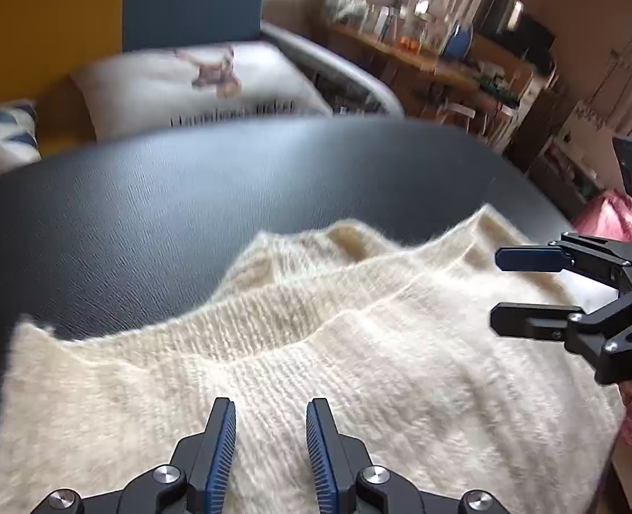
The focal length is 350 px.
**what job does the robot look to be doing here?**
It looks to be handling or folding a knitted garment.

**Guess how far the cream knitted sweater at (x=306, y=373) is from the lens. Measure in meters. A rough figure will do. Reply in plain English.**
The cream knitted sweater at (x=306, y=373) appears at a camera distance of 0.16 meters.

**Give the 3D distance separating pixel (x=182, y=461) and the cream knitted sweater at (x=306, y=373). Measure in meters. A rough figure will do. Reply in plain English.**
The distance of pixel (x=182, y=461) from the cream knitted sweater at (x=306, y=373) is about 0.09 meters.

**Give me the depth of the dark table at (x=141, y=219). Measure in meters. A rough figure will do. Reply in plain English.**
The distance between the lens and the dark table at (x=141, y=219) is 0.23 meters.

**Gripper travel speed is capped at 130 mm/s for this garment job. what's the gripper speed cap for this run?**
The cap is 130 mm/s.

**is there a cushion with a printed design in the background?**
Yes, a white one

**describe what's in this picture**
A cream knitted garment lies on a dark surface with black gripper fingers at the bottom and right, and a printed cushion and a cluttered desk in the background.

